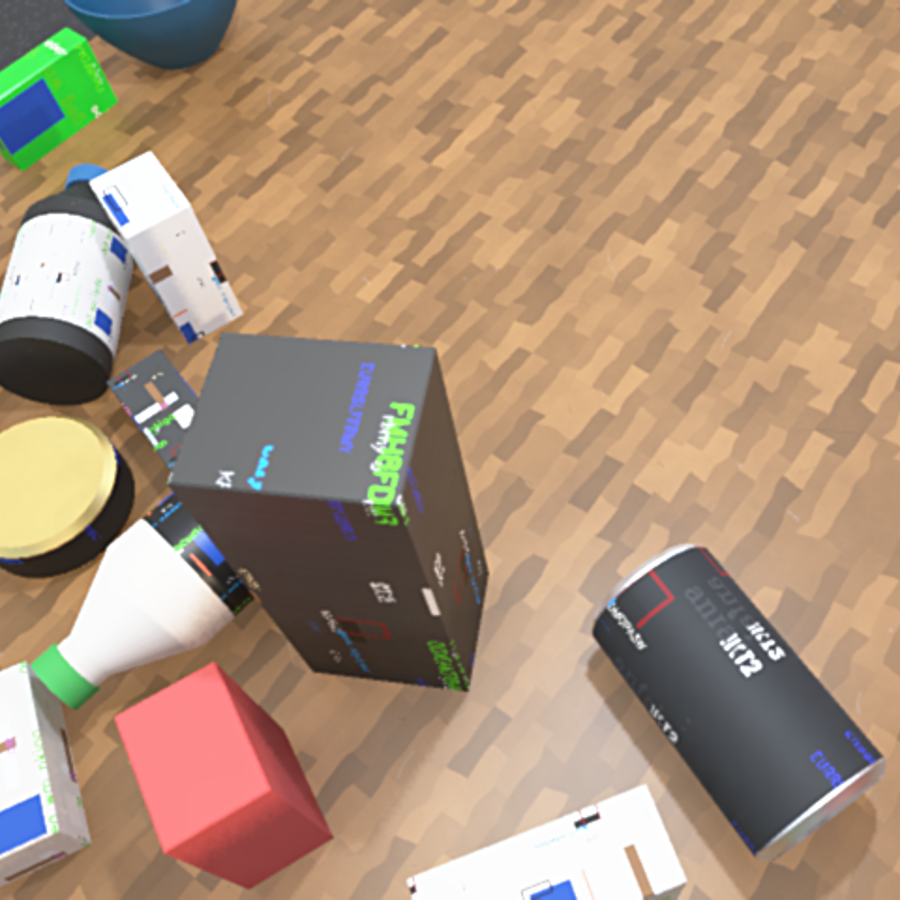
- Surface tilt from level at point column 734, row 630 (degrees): 17
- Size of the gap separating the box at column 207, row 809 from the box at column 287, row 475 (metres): 0.030
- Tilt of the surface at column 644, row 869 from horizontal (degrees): 0
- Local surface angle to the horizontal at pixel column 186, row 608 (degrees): 57
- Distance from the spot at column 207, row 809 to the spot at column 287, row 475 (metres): 0.132
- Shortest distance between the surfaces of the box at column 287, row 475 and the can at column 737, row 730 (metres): 0.056
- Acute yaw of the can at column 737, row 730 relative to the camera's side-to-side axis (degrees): 59
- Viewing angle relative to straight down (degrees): 32
